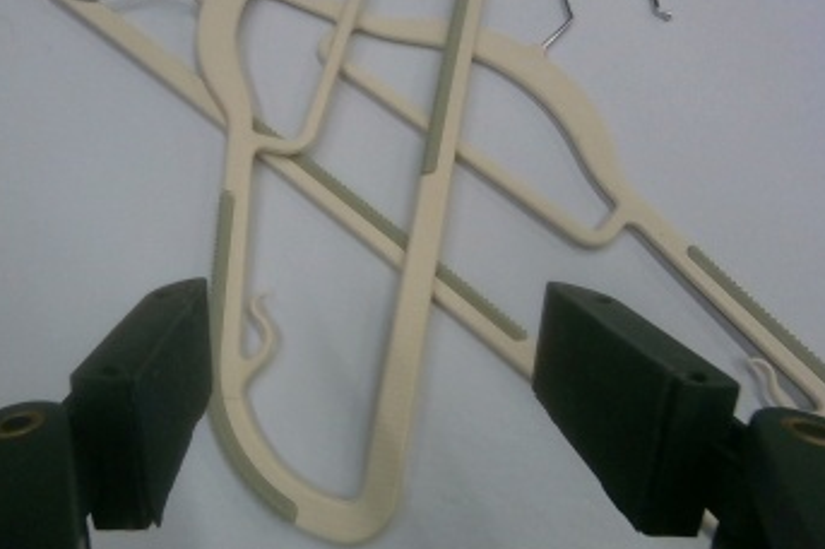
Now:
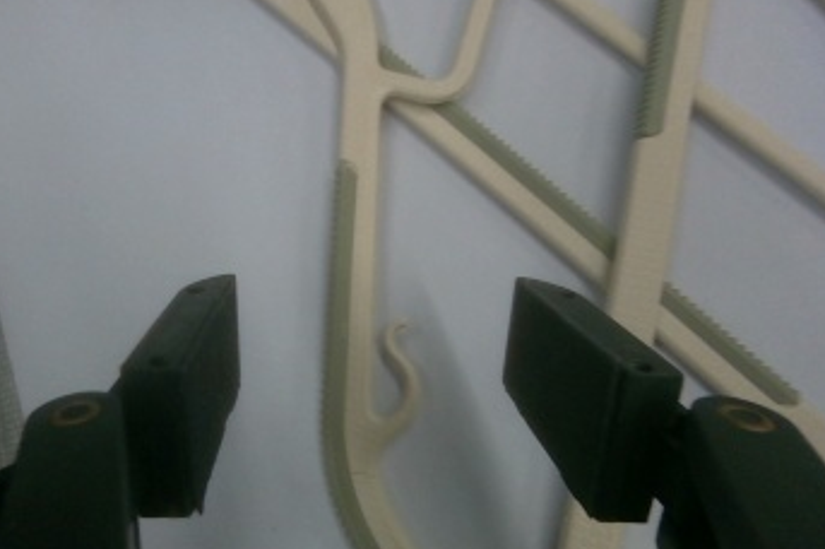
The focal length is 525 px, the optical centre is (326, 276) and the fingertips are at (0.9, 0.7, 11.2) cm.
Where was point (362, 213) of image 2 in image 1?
[237, 223]
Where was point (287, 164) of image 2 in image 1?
[186, 195]
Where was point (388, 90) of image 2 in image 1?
[258, 146]
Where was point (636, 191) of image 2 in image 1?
[419, 206]
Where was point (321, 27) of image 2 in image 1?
[214, 107]
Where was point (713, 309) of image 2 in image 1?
[472, 281]
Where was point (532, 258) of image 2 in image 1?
[355, 252]
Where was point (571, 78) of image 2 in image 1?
[382, 140]
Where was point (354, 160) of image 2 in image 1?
[233, 190]
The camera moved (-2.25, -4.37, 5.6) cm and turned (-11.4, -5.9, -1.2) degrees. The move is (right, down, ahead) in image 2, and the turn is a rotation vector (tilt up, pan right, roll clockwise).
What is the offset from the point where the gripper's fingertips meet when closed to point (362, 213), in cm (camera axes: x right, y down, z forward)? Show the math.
Match in image 1: (237, 223)
Lens distortion: small
With the camera's turn undone = (237, 223) rotated by (11.4, 5.9, 1.2) degrees = (292, 114)
Parallax in y = 114 - 213 = -99 px
Pixels from centre = 114 - 276 = -162 px
Depth = (focal length * move down - pixels from centre * move ahead) / parallax = (525 * (-4.37) - (-162) * 5.6) / (-99) = (-2294.25 - (-907.2)) / (-99) = -1387.05 / (-99) = 14.0 cm
Right of the camera = (x - centre x) * depth / focal length = (362 - 326) * 14.0 / 525 = 1.0 cm
Down from the camera = (y - centre y) * depth / focal length = (213 - 276) * 14.0 / 525 = -1.7 cm
From the fingertips = (right, down, depth) - fingertips = (1.0, -1.7, 14.0) - (0.9, 0.7, 11.2) = (0.1, -2.4, 2.8) cm
Between the fingers? no
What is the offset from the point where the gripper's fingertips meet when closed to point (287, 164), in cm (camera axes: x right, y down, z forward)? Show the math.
Match in image 1: (186, 195)
Lens distortion: small
With the camera's turn undone = (186, 195) rotated by (11.4, 5.9, 1.2) degrees = (240, 84)
Parallax in y = 84 - 164 = -80 px
Pixels from centre = 84 - 276 = -192 px
Depth = (focal length * move down - pixels from centre * move ahead) / parallax = (525 * (-4.37) - (-192) * 5.6) / (-80) = (-2294.25 - (-1075.2)) / (-80) = -1219.05 / (-80) = 15.2 cm
Right of the camera = (x - centre x) * depth / focal length = (287 - 326) * 15.2 / 525 = -1.1 cm
Down from the camera = (y - centre y) * depth / focal length = (164 - 276) * 15.2 / 525 = -3.2 cm
From the fingertips = (right, down, depth) - fingertips = (-1.1, -3.2, 15.2) - (0.9, 0.7, 11.2) = (-2.0, -3.9, 4.0) cm
Between the fingers? no
